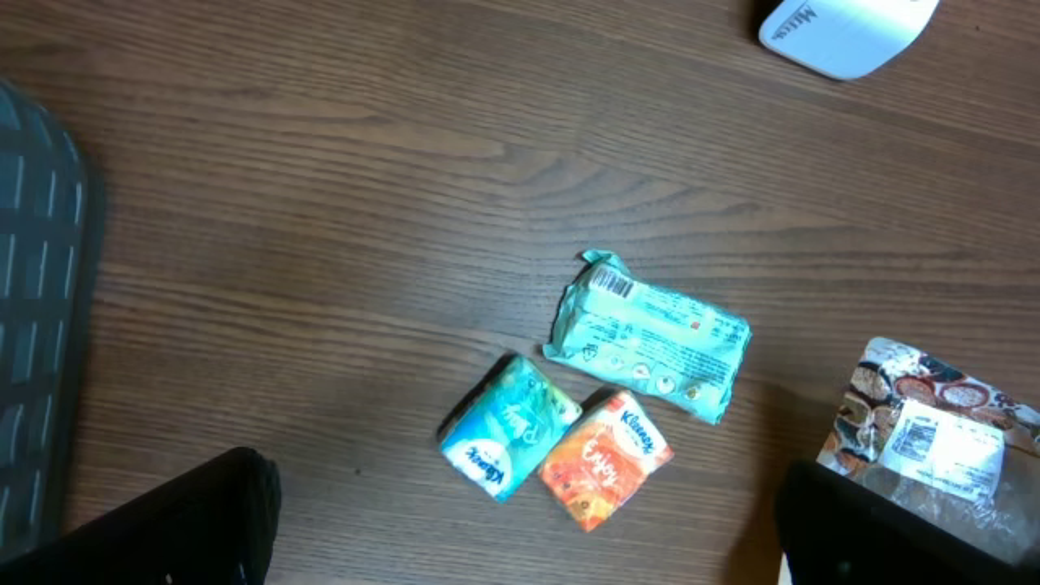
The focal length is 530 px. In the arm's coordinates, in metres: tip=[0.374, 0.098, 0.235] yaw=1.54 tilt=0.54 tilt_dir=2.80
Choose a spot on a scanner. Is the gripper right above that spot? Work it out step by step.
Scanner: at (845, 30)
Going straight down, the gripper lands at: (450, 367)
Offset right in the picture ~ 0.247 m
Offset up in the picture ~ 0.220 m
Picture right, in the arm's axes = (cos(yaw), sin(yaw)) = (cos(1.54), sin(1.54)) = (0.031, 1.000)
Picture up, in the arm's axes = (-sin(yaw), cos(yaw)) = (-1.000, 0.031)
Move = offset right * picture right + offset up * picture up = 0.247 * (0.031, 1.000) + 0.220 * (-1.000, 0.031) = (-0.212, 0.254) m
Target = tip + move = (0.374, 0.098) + (-0.212, 0.254) = (0.162, 0.352) m
Distance to move = sqrt((-0.212)**2 + 0.254**2) = 0.331 m
Lined up (within 0.02 m)? 0.331 >= 0.02, so no
